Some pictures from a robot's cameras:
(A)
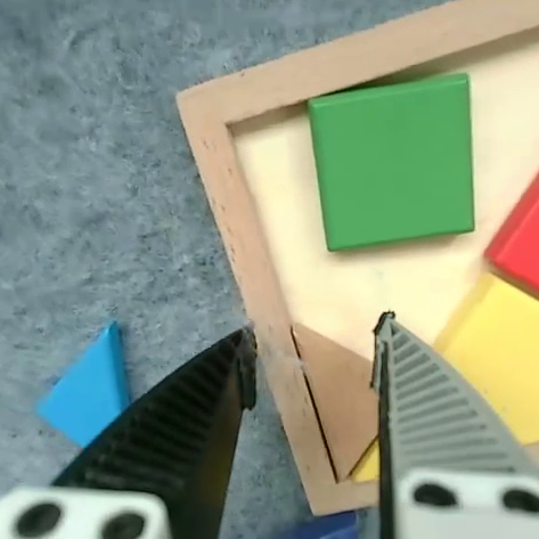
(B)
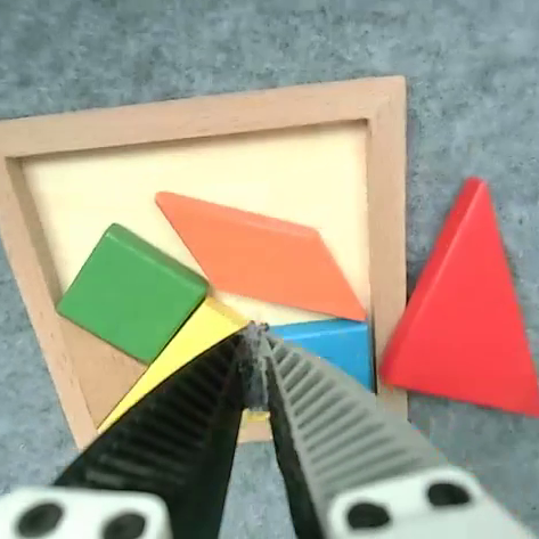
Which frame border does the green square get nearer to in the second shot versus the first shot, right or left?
left

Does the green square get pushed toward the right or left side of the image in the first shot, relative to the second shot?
right

